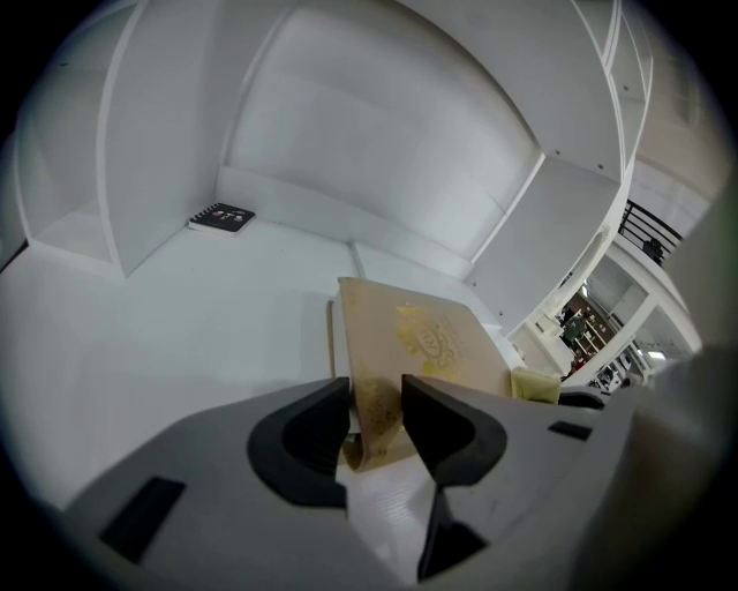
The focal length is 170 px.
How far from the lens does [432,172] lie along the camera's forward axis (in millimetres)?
334

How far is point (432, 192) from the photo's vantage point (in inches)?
14.38

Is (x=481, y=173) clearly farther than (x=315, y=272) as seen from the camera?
Yes

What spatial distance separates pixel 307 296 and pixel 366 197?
26.1 cm

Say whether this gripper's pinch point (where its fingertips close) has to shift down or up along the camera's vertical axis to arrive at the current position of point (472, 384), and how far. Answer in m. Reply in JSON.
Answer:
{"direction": "down", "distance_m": 0.029}

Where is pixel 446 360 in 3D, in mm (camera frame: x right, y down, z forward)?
(69, 62, 147)

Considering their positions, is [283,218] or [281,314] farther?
[283,218]

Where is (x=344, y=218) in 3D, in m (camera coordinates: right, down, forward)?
(-0.057, -0.154, 0.338)

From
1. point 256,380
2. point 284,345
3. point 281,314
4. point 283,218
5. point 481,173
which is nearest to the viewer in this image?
point 256,380

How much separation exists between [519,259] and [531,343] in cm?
58.3

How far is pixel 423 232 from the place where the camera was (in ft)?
1.406

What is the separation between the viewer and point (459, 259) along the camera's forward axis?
1.597ft

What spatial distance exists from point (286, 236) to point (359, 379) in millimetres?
276

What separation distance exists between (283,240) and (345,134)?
23.1 cm

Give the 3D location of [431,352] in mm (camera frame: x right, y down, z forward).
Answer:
(54, 53, 147)

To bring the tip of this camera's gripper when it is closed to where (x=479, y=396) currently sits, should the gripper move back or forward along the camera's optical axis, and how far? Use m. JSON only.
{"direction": "back", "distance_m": 0.046}

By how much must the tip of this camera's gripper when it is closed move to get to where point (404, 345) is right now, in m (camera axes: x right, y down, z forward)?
(0.019, -0.010, 0.029)

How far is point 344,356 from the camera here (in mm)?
119

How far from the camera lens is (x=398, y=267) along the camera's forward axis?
363 mm

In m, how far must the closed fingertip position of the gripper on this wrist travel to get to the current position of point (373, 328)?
0.039

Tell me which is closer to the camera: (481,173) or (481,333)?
(481,333)

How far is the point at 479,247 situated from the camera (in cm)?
50.8

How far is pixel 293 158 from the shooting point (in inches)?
10.28

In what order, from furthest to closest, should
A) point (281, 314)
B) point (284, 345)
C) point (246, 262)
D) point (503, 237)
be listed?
point (503, 237) → point (246, 262) → point (281, 314) → point (284, 345)

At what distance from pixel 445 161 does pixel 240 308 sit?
46.5cm

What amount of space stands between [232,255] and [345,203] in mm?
228

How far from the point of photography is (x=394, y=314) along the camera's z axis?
165mm
